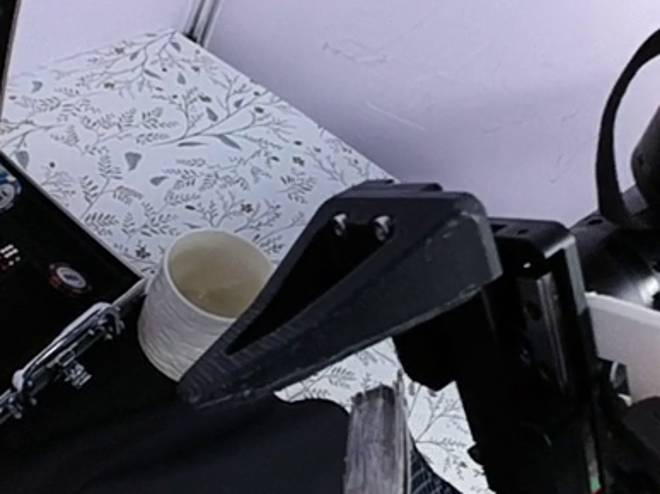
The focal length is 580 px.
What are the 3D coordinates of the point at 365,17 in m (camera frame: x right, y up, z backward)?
(0.046, 0.316, -0.757)

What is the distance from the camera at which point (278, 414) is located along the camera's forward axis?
1.459 ft

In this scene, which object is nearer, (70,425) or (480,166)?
(70,425)

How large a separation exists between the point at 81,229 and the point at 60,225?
0.068 ft

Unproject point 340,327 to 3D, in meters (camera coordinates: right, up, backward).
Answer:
(0.002, -0.018, -0.130)

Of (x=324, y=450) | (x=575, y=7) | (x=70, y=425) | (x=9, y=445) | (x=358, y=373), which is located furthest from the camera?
(x=575, y=7)

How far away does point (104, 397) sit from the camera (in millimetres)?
393

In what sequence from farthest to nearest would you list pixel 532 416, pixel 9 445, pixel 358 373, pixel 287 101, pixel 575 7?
1. pixel 287 101
2. pixel 575 7
3. pixel 358 373
4. pixel 9 445
5. pixel 532 416

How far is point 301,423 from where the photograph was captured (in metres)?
0.446

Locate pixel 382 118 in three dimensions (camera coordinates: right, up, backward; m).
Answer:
(0.074, 0.185, -0.817)

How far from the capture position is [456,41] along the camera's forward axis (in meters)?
0.717

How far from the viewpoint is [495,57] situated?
2.305ft

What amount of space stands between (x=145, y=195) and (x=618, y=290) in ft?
1.592

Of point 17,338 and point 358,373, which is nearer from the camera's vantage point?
point 17,338

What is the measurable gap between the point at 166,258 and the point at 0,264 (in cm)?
14.7

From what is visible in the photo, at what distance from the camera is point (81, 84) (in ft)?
2.105

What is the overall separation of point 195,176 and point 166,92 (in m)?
0.160

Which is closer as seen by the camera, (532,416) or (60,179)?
(532,416)

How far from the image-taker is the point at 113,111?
0.632m

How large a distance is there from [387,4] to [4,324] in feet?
1.991

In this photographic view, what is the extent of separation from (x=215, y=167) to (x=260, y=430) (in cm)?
31.8

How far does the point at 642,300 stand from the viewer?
17.0cm

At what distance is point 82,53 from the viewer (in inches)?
27.10
